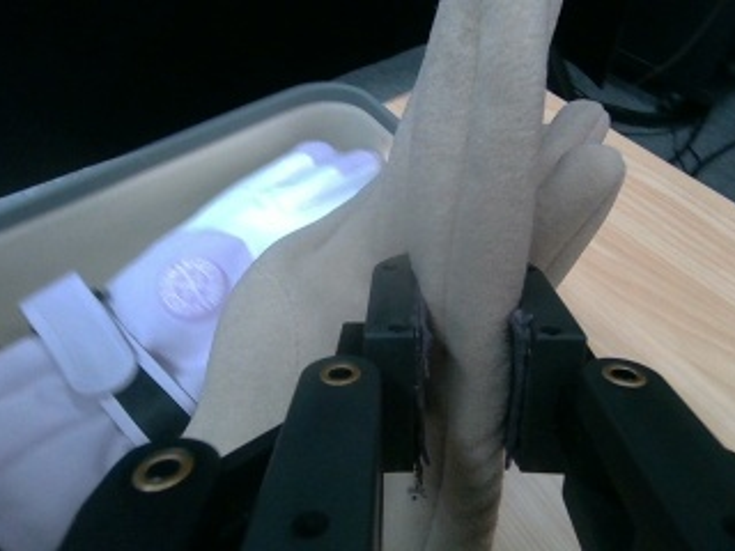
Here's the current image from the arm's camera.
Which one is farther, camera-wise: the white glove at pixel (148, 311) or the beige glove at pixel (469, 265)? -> The white glove.
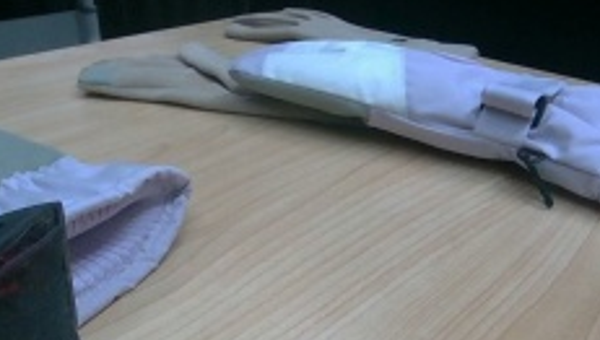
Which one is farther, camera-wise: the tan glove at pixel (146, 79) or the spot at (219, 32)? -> The spot at (219, 32).
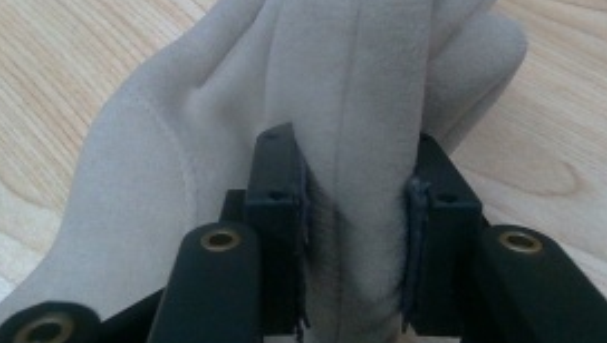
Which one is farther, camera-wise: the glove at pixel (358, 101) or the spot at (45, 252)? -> The spot at (45, 252).
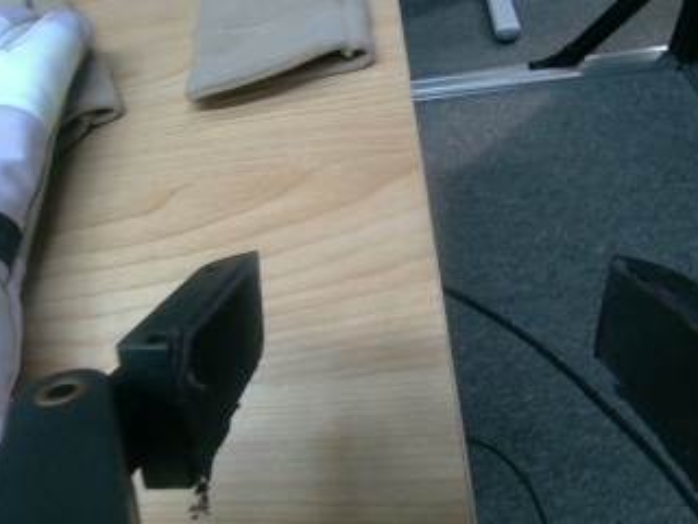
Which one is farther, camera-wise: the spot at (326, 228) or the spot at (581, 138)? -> The spot at (581, 138).
